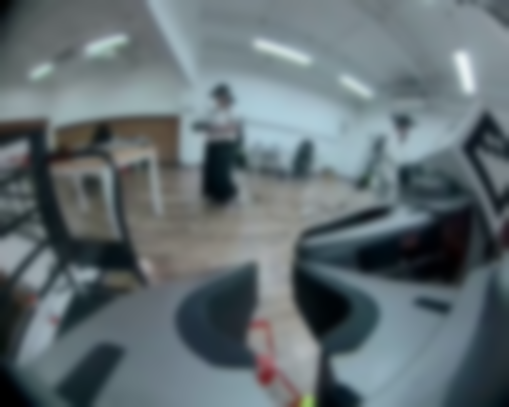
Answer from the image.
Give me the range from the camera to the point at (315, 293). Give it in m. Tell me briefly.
0.08 m from the camera.
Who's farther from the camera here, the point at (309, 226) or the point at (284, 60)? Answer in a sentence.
The point at (284, 60) sits farther back.
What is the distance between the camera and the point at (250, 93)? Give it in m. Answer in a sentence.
The camera is 3.30 m from the point at (250, 93).
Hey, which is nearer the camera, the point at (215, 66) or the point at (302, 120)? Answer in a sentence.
The point at (215, 66) is the nearer one.
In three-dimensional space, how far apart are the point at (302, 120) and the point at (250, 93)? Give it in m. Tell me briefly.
roughly 1.79 m
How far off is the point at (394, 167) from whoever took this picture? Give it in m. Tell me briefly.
1.14 m from the camera.
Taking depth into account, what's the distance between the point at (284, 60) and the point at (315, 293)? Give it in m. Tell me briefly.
Around 4.63 m.
